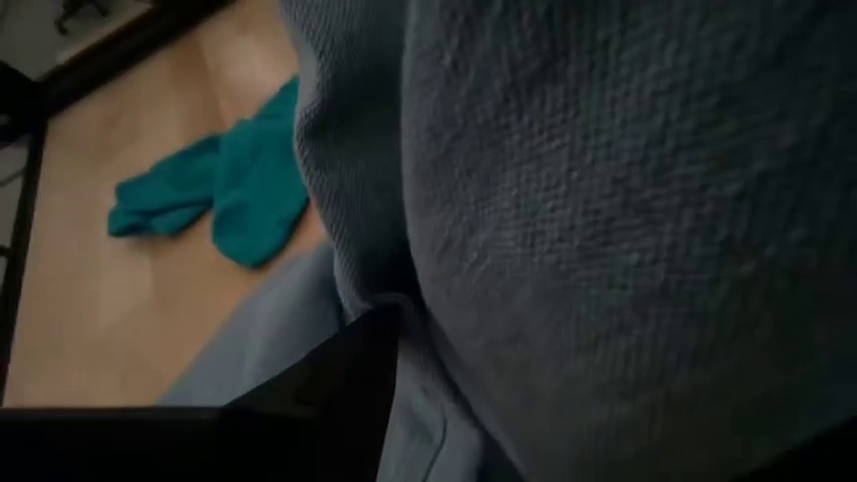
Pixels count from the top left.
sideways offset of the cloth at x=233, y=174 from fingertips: Left 15.2 cm
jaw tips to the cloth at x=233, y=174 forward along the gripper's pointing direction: 21.4 cm
